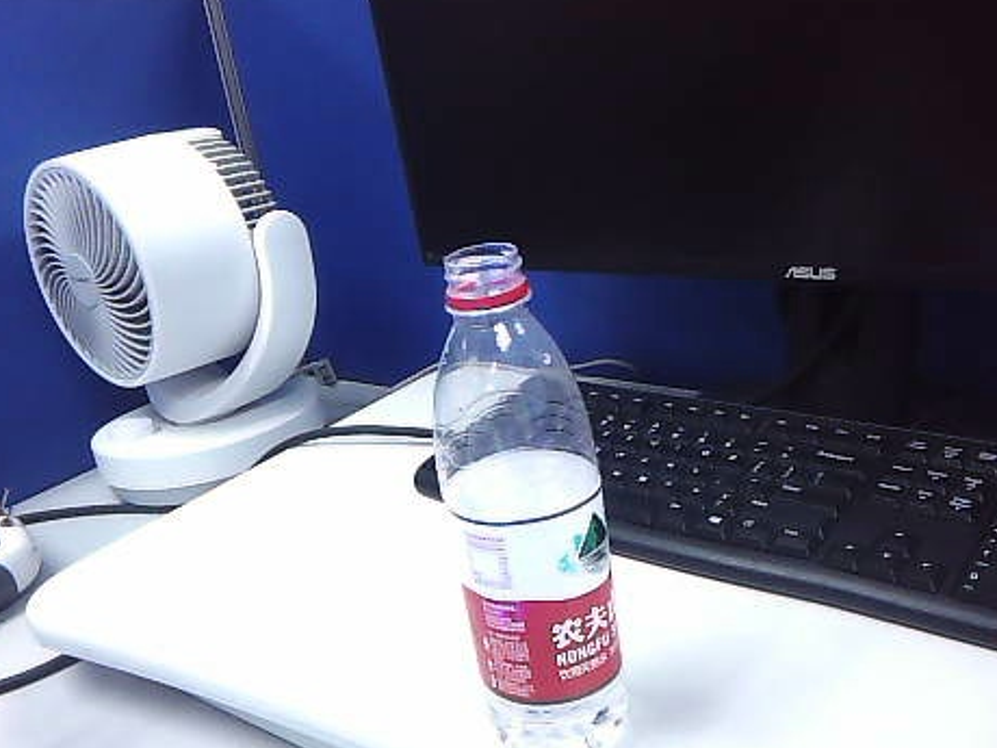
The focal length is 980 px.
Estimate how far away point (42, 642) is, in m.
0.611
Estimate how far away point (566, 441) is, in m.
0.366
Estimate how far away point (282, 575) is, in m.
0.618
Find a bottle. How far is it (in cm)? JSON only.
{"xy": [516, 447], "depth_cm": 35.9}
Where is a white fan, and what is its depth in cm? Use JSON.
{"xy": [170, 261], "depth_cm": 77.0}
